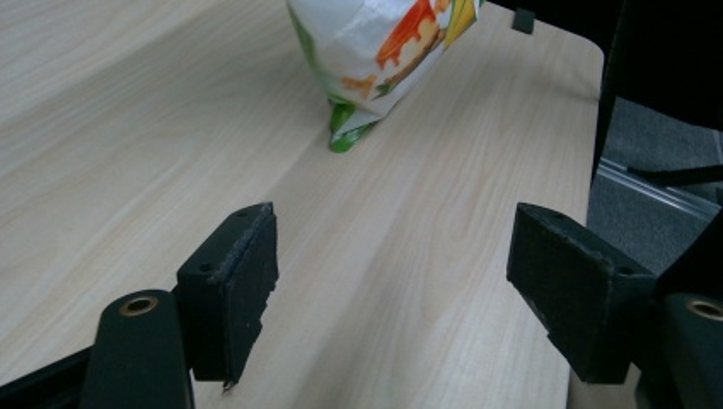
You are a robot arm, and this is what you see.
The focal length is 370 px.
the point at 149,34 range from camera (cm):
27.0
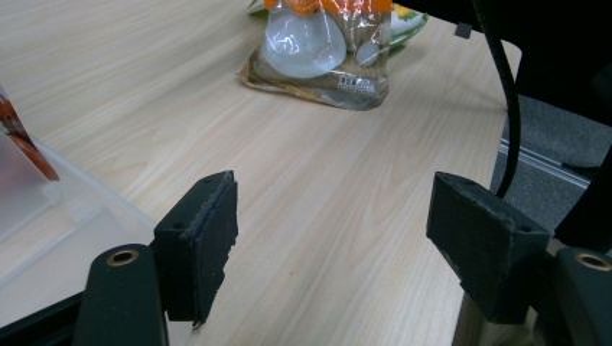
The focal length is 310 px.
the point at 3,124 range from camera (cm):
16.9
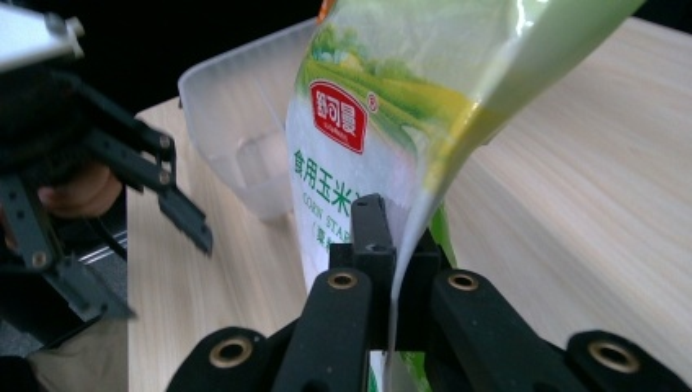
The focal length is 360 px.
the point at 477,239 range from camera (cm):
26.3
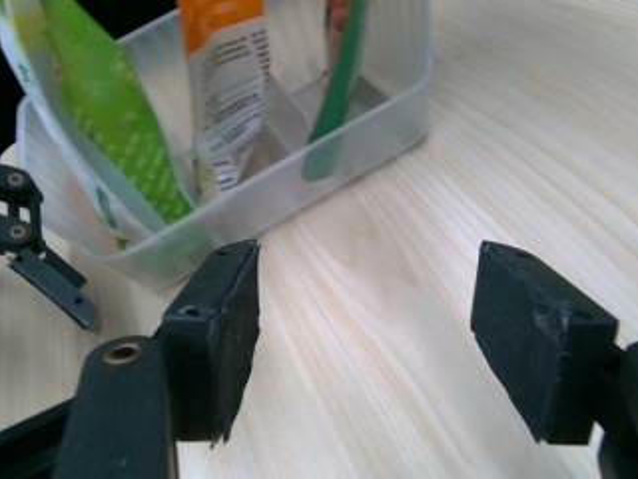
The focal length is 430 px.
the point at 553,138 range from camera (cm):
26.1
